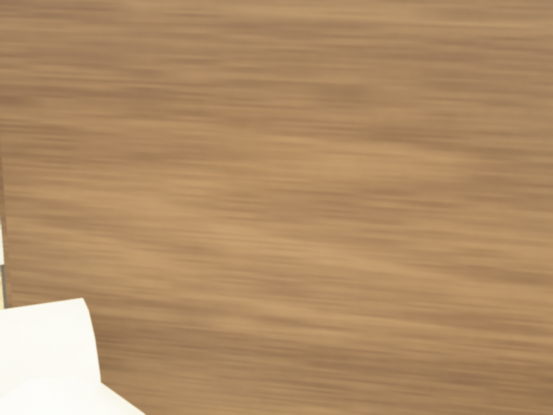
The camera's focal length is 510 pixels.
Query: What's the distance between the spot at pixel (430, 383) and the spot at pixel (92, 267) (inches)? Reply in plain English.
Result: About 7.8 inches, straight-line.
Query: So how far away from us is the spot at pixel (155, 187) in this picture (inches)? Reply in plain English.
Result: About 10.8 inches from the camera.
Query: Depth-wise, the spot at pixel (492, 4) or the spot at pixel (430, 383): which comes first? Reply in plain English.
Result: The spot at pixel (492, 4) is the nearer one.
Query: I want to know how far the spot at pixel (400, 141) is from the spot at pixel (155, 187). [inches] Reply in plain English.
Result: That's roughly 5.1 inches.
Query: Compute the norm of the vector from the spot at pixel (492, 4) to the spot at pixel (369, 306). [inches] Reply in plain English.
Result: Best guess: 6.3 inches.
